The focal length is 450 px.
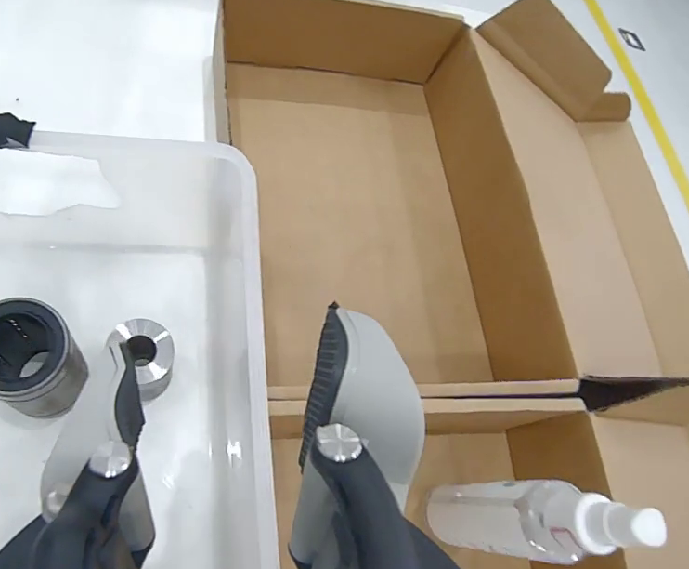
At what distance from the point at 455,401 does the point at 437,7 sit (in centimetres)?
45.1

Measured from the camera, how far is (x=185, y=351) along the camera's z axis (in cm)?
28.6

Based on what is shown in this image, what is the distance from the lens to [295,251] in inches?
13.68

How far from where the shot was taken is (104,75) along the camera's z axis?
360 mm

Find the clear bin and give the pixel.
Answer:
[248, 262]

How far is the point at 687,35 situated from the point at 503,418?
2918 mm

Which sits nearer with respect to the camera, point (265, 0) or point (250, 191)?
point (250, 191)

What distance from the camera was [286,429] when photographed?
254 millimetres

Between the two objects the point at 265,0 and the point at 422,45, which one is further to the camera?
the point at 422,45

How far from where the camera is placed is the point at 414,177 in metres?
0.42

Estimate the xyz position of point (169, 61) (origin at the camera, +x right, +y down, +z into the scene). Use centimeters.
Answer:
(-15.4, -19.7, 39.0)

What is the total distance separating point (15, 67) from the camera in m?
0.33

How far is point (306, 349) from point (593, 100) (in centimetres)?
43.3

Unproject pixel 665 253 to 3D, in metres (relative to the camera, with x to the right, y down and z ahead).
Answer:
(0.317, -0.030, 0.504)

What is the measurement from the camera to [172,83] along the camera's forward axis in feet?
1.25

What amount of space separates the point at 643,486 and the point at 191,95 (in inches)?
17.65

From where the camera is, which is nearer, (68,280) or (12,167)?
(12,167)

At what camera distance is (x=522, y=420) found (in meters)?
0.31
